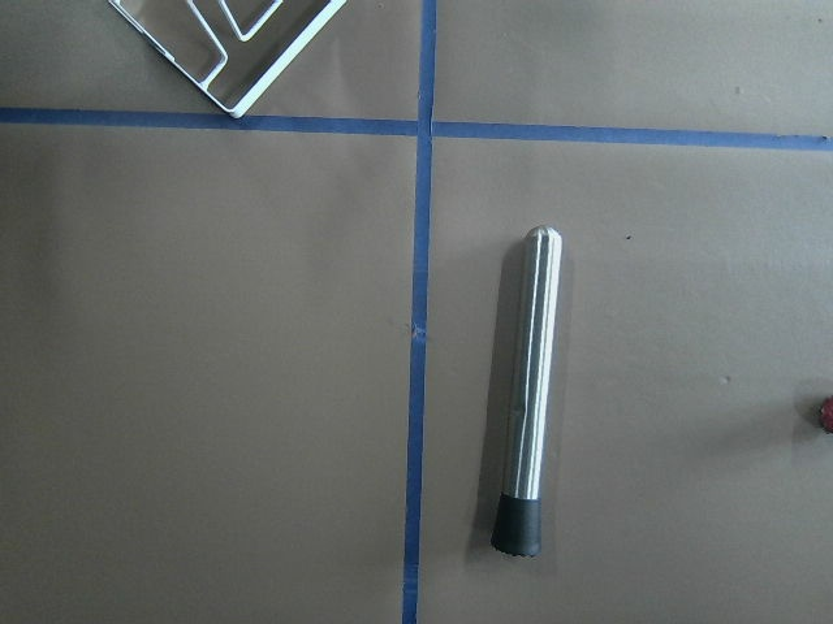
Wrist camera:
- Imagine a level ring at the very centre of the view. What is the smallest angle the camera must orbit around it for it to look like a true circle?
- 2 degrees.
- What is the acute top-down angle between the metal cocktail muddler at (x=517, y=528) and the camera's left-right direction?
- 85 degrees.
